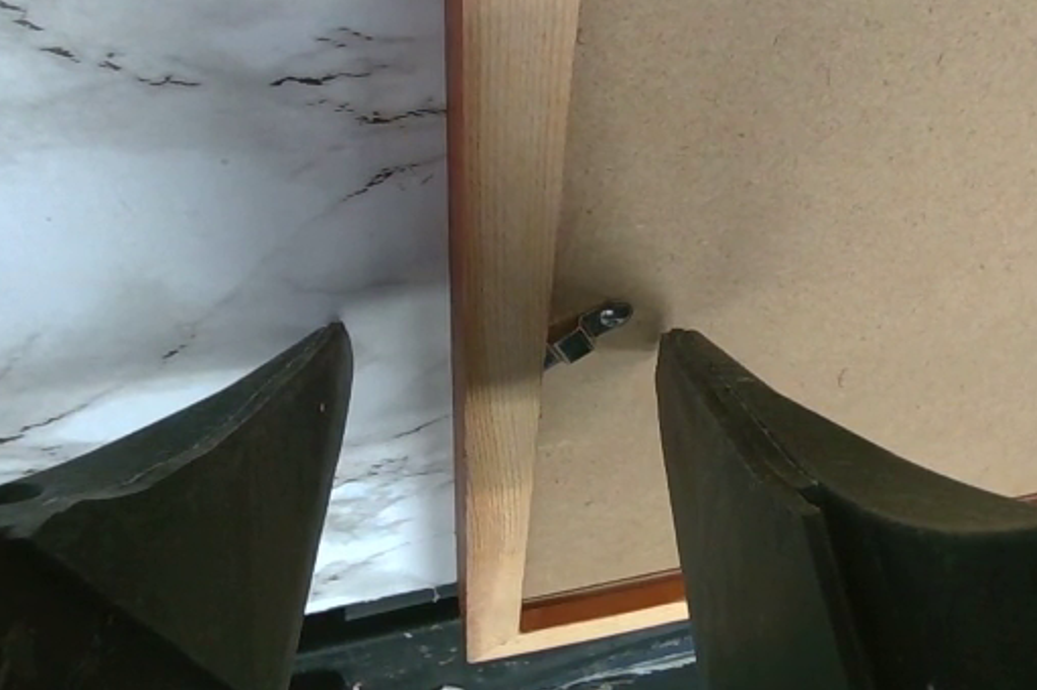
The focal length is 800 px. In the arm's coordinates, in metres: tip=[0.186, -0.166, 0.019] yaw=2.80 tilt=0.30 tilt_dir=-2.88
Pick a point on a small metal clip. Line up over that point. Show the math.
Small metal clip: pixel (571, 339)
Going straight down, the gripper lands at: (509, 349)
Offset right in the image: about 0.011 m
Offset up in the image: about 0.002 m
Image right, in the arm's axes = (cos(yaw), sin(yaw)) = (cos(2.80), sin(2.80)) = (-0.942, 0.335)
Image up, in the arm's axes = (-sin(yaw), cos(yaw)) = (-0.335, -0.942)
Move = offset right * image right + offset up * image up = 0.011 * (-0.942, 0.335) + 0.002 * (-0.335, -0.942) = (-0.011, 0.002) m
New position = tip + move = (0.186, -0.166) + (-0.011, 0.002) = (0.175, -0.164) m
Length of the move = sqrt((-0.011)^2 + 0.002^2) = 0.011 m
Lined up to begin with (within 0.02 m)? 0.011 < 0.02, so yes
